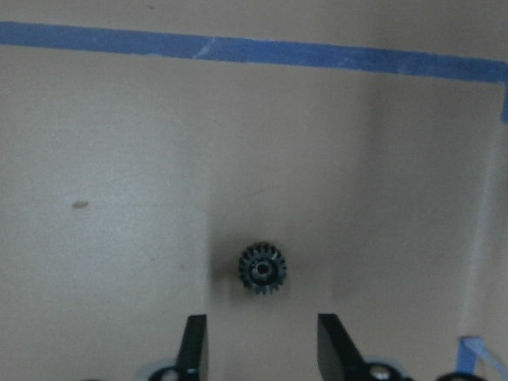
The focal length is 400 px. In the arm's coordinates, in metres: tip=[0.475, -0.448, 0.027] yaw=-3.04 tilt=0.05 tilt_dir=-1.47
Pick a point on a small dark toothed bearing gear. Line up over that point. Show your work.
Small dark toothed bearing gear: pixel (261, 267)
Going straight down, the gripper lands at: (256, 309)
Offset right in the picture ≈ 0.002 m
Offset up in the picture ≈ 0.023 m
Picture right, in the arm's axes = (cos(yaw), sin(yaw)) = (cos(-3.04), sin(-3.04)) = (-0.995, -0.101)
Picture up, in the arm's axes = (-sin(yaw), cos(yaw)) = (0.101, -0.995)
Move = offset right * picture right + offset up * picture up = 0.002 * (-0.995, -0.101) + 0.023 * (0.101, -0.995) = (0.000, -0.023) m
New position = tip + move = (0.475, -0.448) + (0.000, -0.023) = (0.475, -0.471) m
Distance to move = sqrt(0.000^2 + (-0.023)^2) = 0.023 m
Lined up before moving (within 0.02 m)? 0.023 >= 0.02, so no
